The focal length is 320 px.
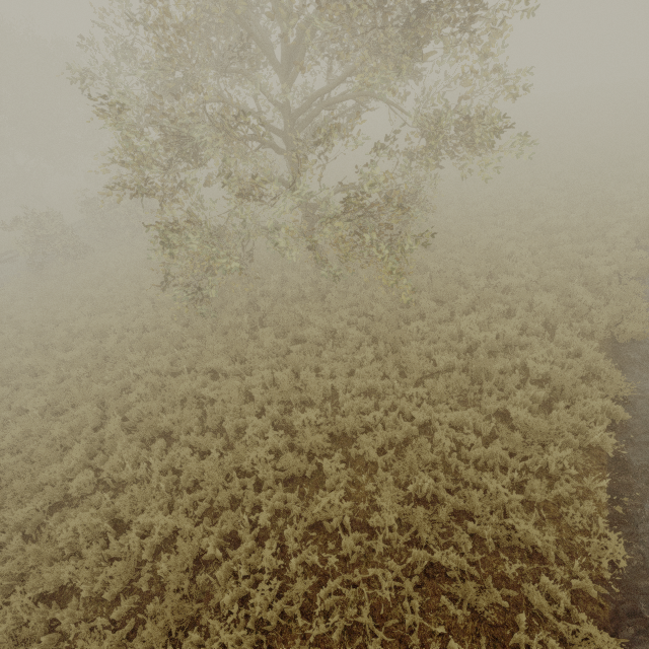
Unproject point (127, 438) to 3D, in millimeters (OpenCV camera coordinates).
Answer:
(-4846, 2803, 7973)

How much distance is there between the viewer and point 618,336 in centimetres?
842

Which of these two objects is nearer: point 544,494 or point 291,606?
point 291,606

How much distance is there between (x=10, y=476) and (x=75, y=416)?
1746 mm

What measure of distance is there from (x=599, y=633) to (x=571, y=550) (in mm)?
1058

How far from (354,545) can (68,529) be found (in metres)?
5.69

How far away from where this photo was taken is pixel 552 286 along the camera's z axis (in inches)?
389

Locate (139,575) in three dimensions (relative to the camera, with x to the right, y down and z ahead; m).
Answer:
(-3.31, 4.49, 5.80)

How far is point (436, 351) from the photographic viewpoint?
8.84 meters

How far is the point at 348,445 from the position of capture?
7.16m

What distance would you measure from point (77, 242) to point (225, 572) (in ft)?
61.1

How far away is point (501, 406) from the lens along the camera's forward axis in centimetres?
707

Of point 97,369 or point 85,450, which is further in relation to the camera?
point 97,369

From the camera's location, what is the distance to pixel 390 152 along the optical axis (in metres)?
9.35

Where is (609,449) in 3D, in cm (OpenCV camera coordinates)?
(540, 237, 614)

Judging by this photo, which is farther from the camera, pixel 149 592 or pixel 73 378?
pixel 73 378

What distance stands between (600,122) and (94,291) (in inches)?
1354

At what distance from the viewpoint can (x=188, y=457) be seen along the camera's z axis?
710cm

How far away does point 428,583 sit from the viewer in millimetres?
5094

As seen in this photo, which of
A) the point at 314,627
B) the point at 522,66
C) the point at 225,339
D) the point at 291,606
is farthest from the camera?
the point at 522,66

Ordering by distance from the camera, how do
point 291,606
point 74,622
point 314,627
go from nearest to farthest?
point 314,627 → point 291,606 → point 74,622
